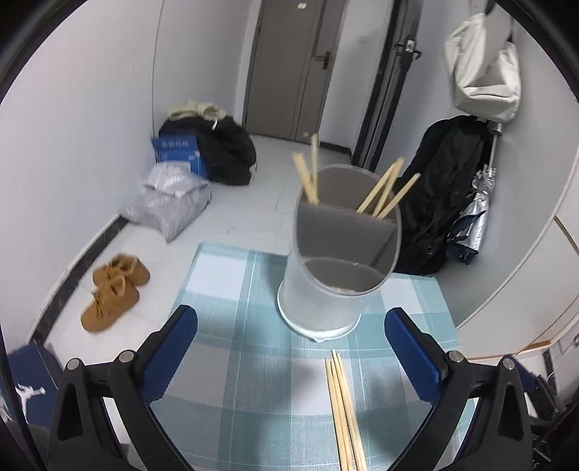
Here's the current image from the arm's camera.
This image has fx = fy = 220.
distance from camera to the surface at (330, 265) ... 207 mm
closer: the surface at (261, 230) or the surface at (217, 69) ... the surface at (261, 230)
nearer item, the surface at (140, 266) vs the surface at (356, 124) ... the surface at (140, 266)
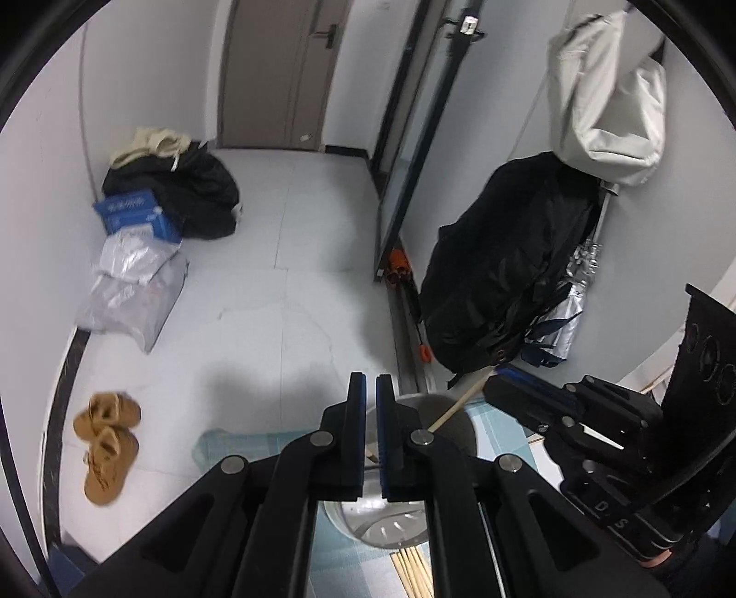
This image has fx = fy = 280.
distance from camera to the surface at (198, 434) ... 612 mm
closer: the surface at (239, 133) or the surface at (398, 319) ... the surface at (398, 319)
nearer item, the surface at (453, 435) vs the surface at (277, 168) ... the surface at (453, 435)
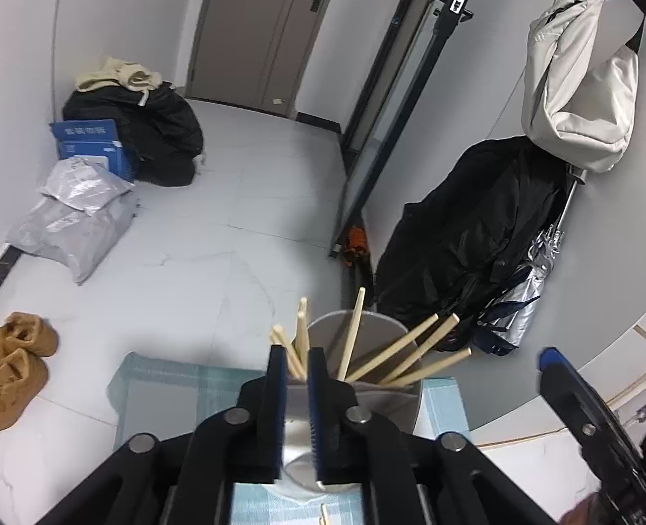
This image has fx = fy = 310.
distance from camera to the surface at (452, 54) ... 731 mm
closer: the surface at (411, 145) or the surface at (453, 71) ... the surface at (453, 71)
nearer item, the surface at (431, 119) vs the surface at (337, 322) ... the surface at (337, 322)
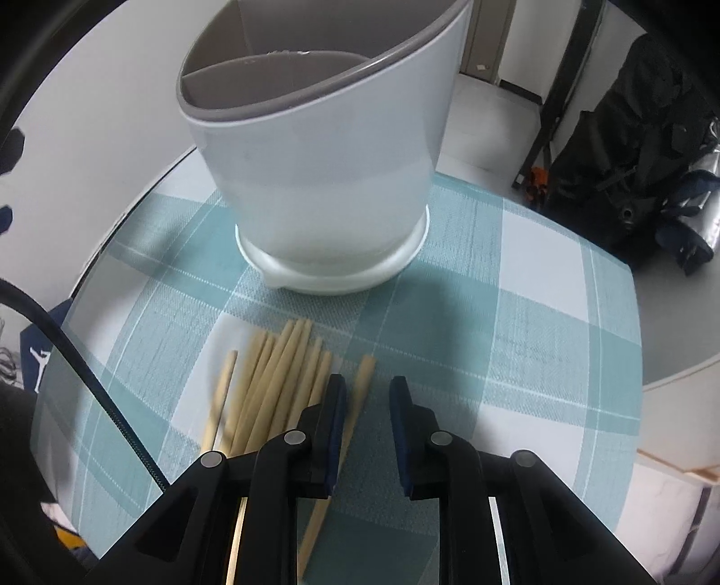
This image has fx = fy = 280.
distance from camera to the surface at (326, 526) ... 97 mm
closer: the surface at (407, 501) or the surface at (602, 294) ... the surface at (407, 501)
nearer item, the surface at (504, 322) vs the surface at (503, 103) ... the surface at (504, 322)
